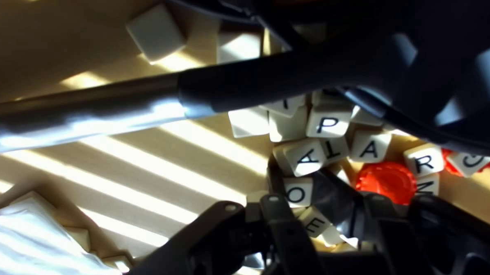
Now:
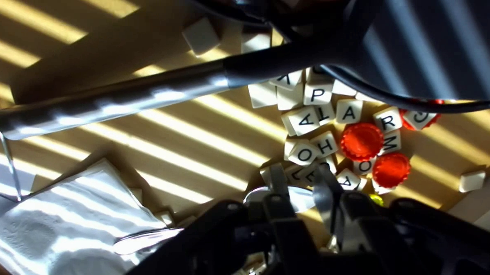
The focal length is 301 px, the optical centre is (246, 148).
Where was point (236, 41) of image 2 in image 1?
[210, 42]
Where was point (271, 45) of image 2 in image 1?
[262, 53]
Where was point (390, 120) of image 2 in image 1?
[428, 160]
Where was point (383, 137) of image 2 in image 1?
[416, 183]
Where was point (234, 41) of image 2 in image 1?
[207, 42]
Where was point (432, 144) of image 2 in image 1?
[483, 193]
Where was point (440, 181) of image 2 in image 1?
hidden
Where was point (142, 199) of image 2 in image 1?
[90, 242]
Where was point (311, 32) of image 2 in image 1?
[322, 34]
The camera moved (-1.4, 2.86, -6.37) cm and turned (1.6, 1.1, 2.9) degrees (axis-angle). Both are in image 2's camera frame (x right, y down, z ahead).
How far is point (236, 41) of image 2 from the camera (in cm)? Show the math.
Match in image 1: (210, 42)
Lens distortion: small
Corrected for the turn = (210, 42) rotated by (-1.6, -1.1, -2.9) degrees = (199, 53)
Disparity in x = 199 - 236 = -37 px
Pixels from centre = 199 - 246 = -47 px
Depth = (focal length * move right - pixels from centre * move ahead) / disparity = (301 * (-1.4) - (-47) * (-6.37)) / (-37) = (-421.4 - 299.39) / (-37) = -720.79 / (-37) = 19.5 cm
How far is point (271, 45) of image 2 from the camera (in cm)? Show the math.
Match in image 1: (262, 53)
Lens distortion: small
Corrected for the turn = (262, 53) rotated by (-1.6, -1.1, -2.9) degrees = (252, 62)
Disparity in x = 252 - 271 = -19 px
Pixels from centre = 252 - 246 = 6 px
Depth = (focal length * move right - pixels from centre * move ahead) / disparity = (301 * (-1.4) - 6 * (-6.37)) / (-19) = (-421.4 - (-38.22)) / (-19) = -383.18 / (-19) = 20.2 cm
